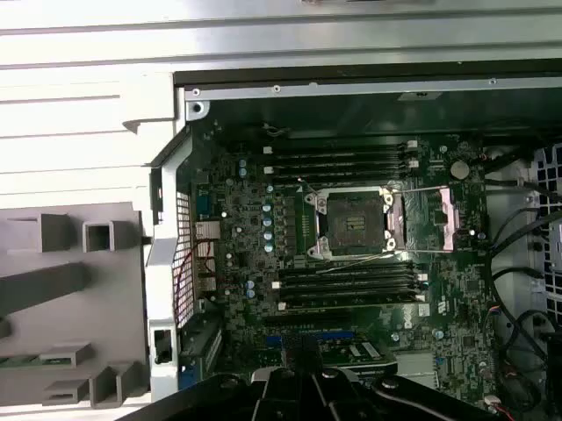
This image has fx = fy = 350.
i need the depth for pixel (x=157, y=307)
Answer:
0.209 meters
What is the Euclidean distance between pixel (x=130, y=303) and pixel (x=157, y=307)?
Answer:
0.188 meters
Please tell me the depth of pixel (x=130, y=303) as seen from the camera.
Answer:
0.371 meters
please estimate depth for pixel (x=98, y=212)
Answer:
0.374 meters
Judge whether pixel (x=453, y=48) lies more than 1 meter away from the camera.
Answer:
No
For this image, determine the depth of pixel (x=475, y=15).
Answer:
0.392 meters
